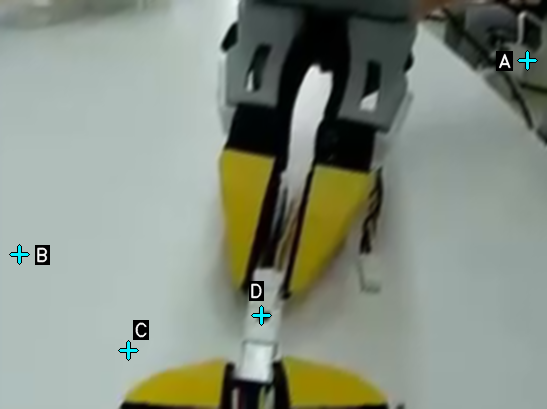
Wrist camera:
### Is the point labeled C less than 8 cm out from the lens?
Nope

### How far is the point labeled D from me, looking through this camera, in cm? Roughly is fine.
It's 14 cm away.

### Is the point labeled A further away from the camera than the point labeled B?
Yep

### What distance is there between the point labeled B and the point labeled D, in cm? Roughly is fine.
They're about 12 cm apart.

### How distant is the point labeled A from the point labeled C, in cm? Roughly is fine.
Looks like 364 cm.

